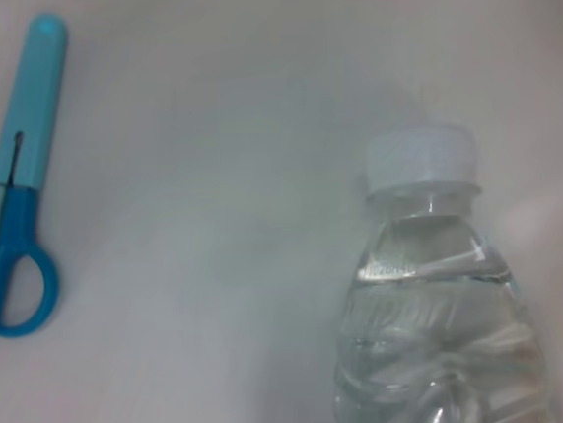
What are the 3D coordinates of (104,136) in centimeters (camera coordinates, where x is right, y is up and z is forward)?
(-6.7, 2.8, 22.8)

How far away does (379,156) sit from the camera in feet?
0.685

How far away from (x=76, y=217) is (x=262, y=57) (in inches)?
3.59

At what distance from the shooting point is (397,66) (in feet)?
0.705

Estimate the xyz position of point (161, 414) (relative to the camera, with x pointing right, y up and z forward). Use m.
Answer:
(-0.042, -0.071, 0.208)

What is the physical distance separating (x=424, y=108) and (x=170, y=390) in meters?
0.133

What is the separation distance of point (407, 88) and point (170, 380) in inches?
5.23

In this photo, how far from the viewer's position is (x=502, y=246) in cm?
20.0

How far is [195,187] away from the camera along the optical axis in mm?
219

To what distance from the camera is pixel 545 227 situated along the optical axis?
19.9cm

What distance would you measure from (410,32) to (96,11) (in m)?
0.120

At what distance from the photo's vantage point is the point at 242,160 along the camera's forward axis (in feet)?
0.716

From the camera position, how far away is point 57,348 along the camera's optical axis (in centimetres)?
21.8

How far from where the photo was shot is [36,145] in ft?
0.743

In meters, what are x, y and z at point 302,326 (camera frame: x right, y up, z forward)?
(0.007, -0.040, 0.206)

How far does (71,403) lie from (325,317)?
0.314 feet

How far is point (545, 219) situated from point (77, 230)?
0.543 ft

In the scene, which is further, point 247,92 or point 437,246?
point 247,92

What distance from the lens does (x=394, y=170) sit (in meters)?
0.205

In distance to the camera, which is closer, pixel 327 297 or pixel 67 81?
pixel 327 297

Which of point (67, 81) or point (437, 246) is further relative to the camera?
point (67, 81)
